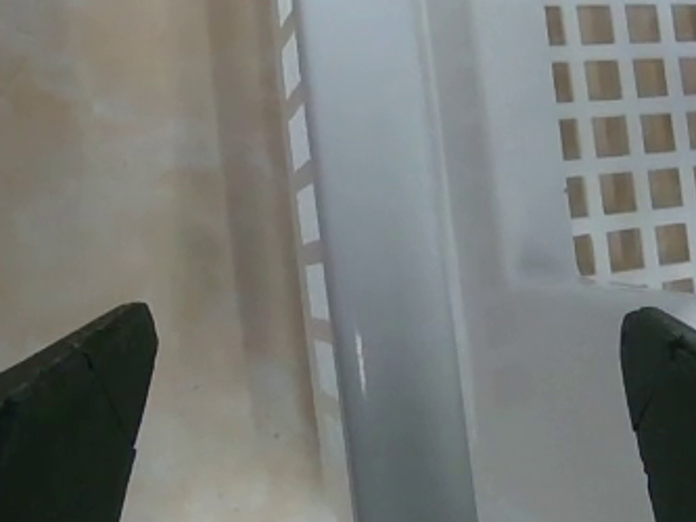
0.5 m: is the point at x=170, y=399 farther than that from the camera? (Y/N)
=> N
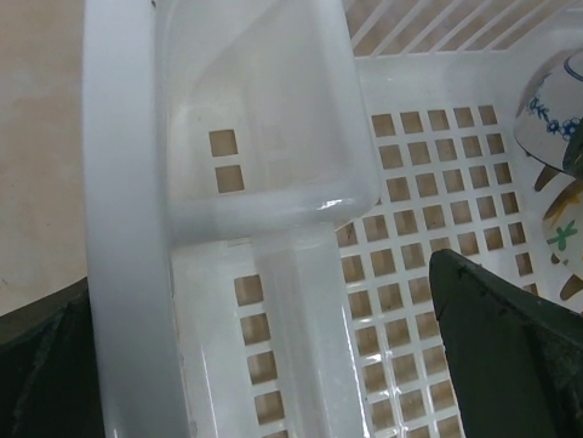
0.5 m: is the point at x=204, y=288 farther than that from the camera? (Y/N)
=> N
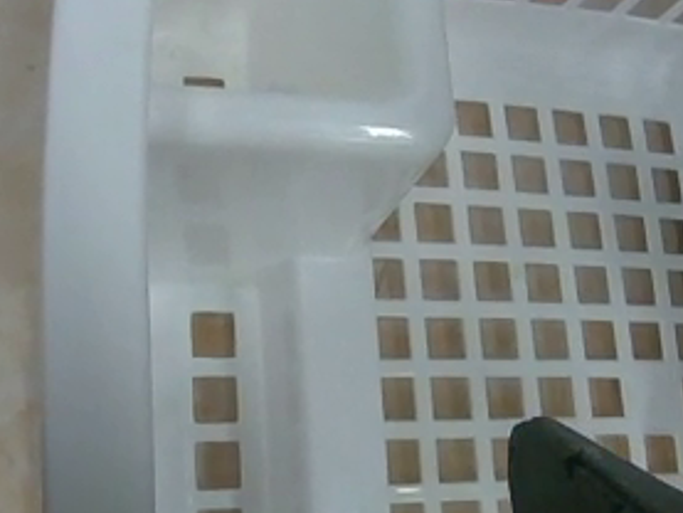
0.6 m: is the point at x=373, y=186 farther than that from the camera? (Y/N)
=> N
